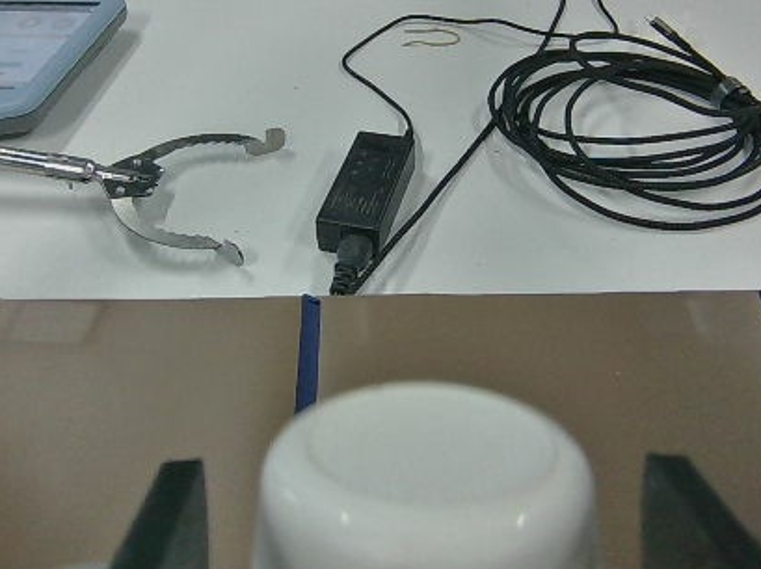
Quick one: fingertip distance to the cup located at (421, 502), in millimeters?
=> 54 millimeters
